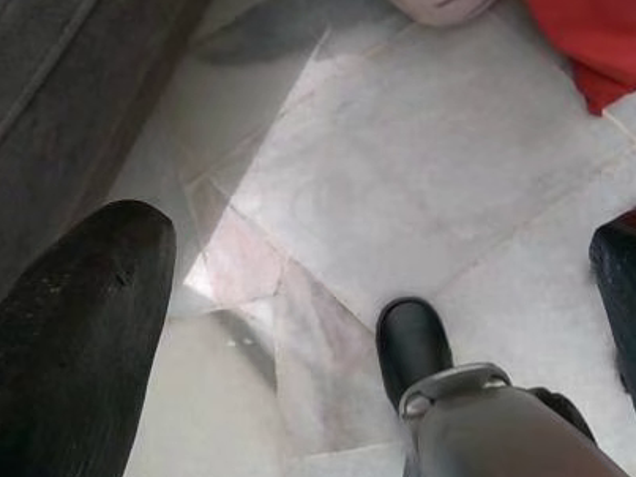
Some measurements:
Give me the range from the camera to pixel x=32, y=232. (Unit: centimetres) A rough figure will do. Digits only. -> 38
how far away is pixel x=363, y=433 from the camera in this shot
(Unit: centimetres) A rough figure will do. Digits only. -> 66
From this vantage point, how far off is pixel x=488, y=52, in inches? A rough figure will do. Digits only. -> 25
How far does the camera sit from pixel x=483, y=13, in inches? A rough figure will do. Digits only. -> 25
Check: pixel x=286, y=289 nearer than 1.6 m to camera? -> Yes.
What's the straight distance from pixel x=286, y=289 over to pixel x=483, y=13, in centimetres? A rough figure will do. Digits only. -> 35
